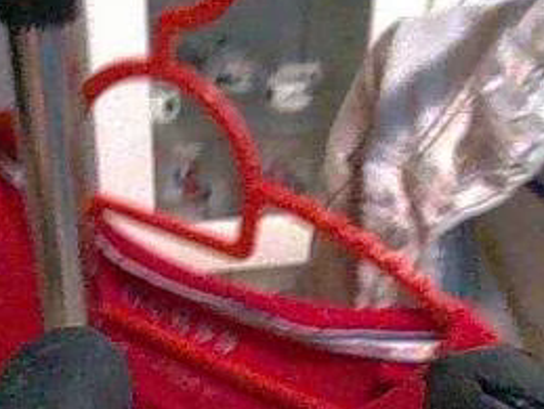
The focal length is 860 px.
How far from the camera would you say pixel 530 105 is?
0.988 feet

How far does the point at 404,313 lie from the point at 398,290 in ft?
0.063

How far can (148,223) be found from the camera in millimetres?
307

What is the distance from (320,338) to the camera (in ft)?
0.934

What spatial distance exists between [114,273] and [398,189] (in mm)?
119

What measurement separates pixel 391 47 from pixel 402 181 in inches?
2.51

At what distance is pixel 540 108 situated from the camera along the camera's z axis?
29.8cm

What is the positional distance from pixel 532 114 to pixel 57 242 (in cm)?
16.4

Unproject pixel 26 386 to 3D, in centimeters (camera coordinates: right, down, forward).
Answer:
(-2.4, 1.8, 8.1)

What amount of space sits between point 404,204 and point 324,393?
0.092m

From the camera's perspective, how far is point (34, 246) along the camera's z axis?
0.930 feet

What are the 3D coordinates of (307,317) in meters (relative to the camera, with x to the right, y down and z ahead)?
(0.012, 0.038, 0.284)

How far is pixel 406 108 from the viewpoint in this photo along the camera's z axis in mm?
360

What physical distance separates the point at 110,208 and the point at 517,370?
0.753ft

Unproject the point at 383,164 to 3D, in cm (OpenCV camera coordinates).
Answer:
(4.5, -1.5, 36.0)

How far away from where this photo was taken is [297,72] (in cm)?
98.4

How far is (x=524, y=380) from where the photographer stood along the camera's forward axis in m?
0.087

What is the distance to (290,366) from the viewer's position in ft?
0.967
